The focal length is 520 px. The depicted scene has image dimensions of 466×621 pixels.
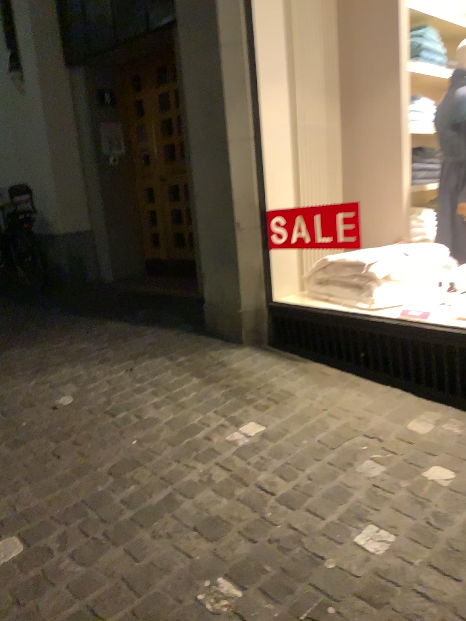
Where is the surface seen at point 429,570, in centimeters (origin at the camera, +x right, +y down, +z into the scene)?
(59, 79, 155)

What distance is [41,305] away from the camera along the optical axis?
4.86 meters

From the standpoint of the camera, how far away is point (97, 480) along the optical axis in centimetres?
207

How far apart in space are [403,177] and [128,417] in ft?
8.17

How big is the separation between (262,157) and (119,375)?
1.61 m

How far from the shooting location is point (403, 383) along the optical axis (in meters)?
2.98

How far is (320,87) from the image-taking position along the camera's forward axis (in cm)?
362

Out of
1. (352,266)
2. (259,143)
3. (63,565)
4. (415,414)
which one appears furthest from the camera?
(259,143)

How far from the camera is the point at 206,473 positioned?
2.08m

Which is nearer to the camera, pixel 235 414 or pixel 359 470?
pixel 359 470

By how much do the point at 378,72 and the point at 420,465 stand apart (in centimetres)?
275

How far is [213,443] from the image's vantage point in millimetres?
2293

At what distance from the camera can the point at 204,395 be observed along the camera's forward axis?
9.10 feet

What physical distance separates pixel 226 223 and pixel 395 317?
1237 millimetres

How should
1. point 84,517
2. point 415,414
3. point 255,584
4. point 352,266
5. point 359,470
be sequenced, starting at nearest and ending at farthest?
point 255,584 → point 84,517 → point 359,470 → point 415,414 → point 352,266

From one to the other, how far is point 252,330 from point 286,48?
1.83 metres

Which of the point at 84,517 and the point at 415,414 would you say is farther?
the point at 415,414

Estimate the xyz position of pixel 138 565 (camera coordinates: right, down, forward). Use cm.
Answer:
(-29, 81, 162)

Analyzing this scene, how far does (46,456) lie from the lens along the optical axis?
2275 millimetres

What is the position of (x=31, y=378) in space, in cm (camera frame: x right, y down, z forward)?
(-121, 45, 314)

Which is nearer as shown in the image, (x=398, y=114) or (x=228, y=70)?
(x=228, y=70)

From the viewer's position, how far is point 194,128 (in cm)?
329

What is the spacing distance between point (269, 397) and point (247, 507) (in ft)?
2.89
